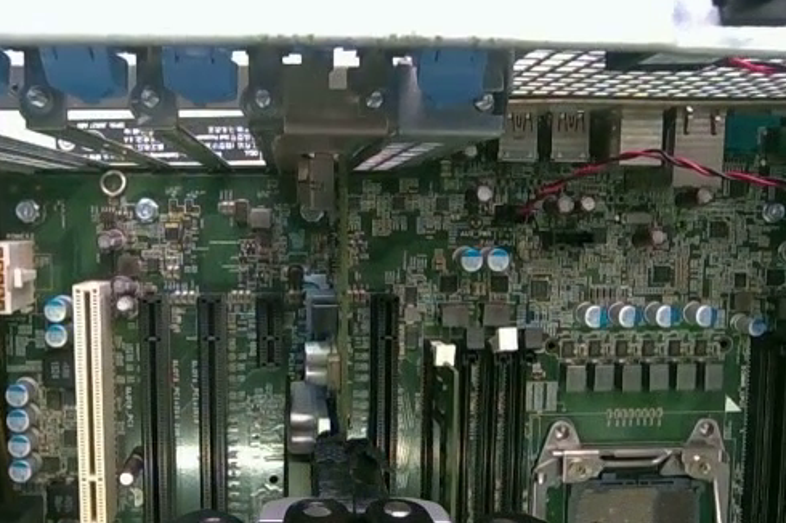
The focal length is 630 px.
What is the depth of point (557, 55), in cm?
13.9
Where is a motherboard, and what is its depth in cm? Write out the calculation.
Location: (536, 353)
Edge pixels: (6, 330), (753, 358)
Apparent size = √((753 − 6)² + (358 − 330)²) = 748 px
True size ≈ 27.5 cm
Depth = focal length × true size ÷ apparent size = 630 × 27.5 ÷ 748 = 23.2 cm
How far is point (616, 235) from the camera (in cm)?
23.0
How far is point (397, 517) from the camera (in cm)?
10.6
